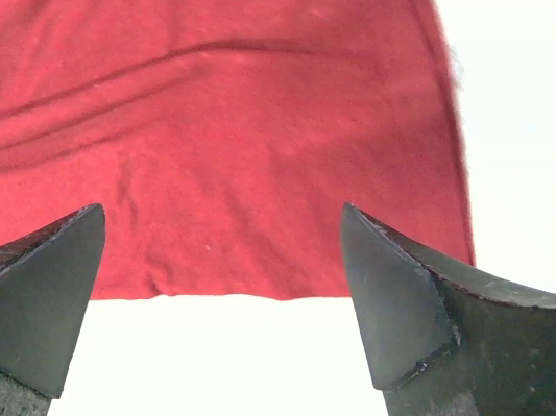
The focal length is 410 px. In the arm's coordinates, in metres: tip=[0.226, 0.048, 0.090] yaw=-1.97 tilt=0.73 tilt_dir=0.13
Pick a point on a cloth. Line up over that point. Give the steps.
Cloth: pixel (218, 77)
Where the gripper would land: (289, 162)
Gap right in the picture ~ -0.041 m
Gap up in the picture ~ 0.045 m
Picture right, in the arm's axes = (cos(yaw), sin(yaw)) = (cos(-1.97), sin(-1.97)) = (-0.389, -0.921)
Picture up, in the arm's axes = (-sin(yaw), cos(yaw)) = (0.921, -0.389)
Move = gap right * picture right + gap up * picture up = -0.041 * (-0.389, -0.921) + 0.045 * (0.921, -0.389) = (0.057, 0.020) m
Goal = tip + move = (0.226, 0.048) + (0.057, 0.020) = (0.283, 0.068) m
Distance to move = sqrt(0.057**2 + 0.020**2) = 0.060 m
Lined up already (within 0.02 m)? 0.060 >= 0.02, so no
